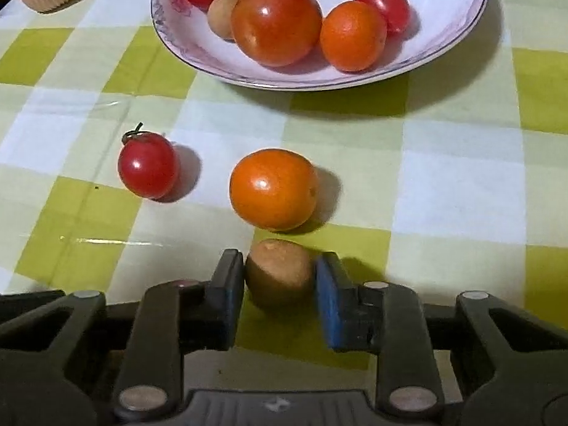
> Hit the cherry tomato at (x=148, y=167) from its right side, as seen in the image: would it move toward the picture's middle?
no
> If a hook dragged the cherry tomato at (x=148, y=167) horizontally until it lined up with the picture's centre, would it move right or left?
right
